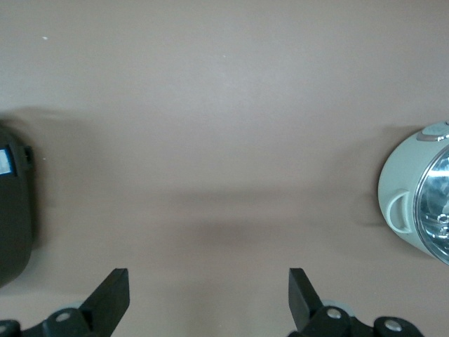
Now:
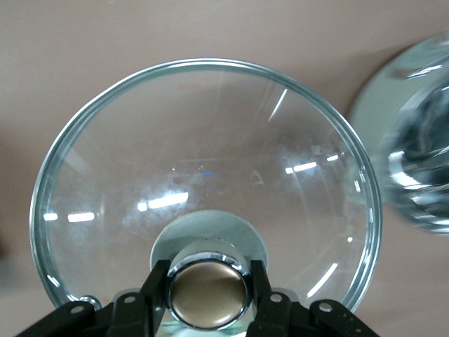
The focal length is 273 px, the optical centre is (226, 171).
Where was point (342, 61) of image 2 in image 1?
[377, 128]
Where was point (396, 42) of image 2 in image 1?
[415, 123]
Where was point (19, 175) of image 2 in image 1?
[90, 170]
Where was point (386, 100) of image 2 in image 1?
[416, 154]
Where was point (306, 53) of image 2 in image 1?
[352, 118]
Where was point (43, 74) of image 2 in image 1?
[150, 93]
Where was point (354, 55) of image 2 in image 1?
[386, 126]
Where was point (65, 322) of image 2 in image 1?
on the gripper
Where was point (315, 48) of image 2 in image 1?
[359, 116]
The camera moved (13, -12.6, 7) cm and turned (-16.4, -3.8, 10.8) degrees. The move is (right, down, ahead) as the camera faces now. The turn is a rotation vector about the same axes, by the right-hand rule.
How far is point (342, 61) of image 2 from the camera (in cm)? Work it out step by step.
In image 1: (377, 128)
Lens distortion: small
With the camera's turn undone = (377, 128) rotated by (16.4, 3.8, -10.8) degrees = (400, 3)
Parallax in x = 400 - 342 = 58 px
Pixels from centre = 400 - 226 = 174 px
Depth = (focal length * move right - pixels from centre * move ahead) / parallax = (273 * 13 - 174 * 7) / 58 = (3549 - 1218) / 58 = 2331 / 58 = 40.2 cm
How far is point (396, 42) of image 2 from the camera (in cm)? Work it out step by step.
In image 1: (415, 123)
Lens distortion: small
With the camera's turn undone = (415, 123) rotated by (16.4, 3.8, -10.8) degrees = (446, -14)
Parallax in y = -14 - 42 = -56 px
Pixels from centre = -14 - 171 = -185 px
Depth = (focal length * move down - pixels from centre * move ahead) / parallax = (273 * (-12.6) - (-185) * 7) / (-56) = (-3439.8 - (-1295)) / (-56) = -2144.8 / (-56) = 38.3 cm
